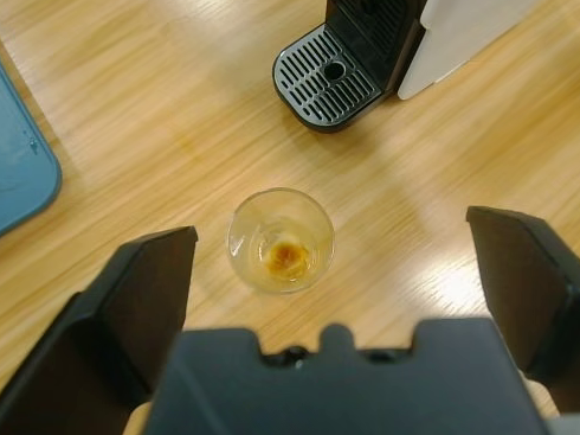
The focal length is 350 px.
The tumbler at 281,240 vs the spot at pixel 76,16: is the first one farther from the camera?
Nope
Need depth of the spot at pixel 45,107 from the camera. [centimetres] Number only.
34
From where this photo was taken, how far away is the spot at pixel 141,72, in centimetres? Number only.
35
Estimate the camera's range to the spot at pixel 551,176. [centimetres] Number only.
33
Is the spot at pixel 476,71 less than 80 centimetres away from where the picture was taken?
Yep
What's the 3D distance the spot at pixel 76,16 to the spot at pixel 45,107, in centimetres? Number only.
9
